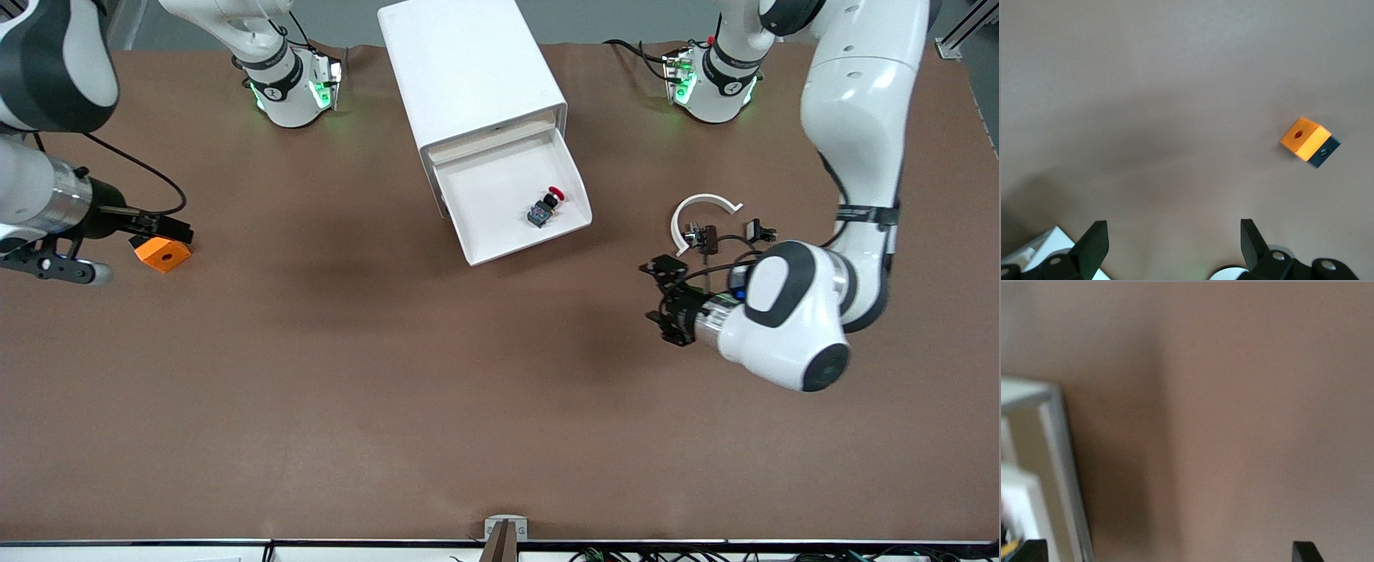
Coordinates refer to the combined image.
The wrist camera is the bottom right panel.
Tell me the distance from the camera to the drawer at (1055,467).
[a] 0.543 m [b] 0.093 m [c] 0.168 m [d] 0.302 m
a
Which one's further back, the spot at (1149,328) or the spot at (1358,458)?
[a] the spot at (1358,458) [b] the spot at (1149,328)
b
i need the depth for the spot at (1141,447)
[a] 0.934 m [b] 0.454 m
b
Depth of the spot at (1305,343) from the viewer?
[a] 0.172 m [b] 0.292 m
b
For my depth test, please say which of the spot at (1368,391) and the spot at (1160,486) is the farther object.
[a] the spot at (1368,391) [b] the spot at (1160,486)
b
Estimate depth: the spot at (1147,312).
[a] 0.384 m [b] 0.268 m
a
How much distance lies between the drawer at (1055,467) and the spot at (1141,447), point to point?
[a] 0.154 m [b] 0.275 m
a
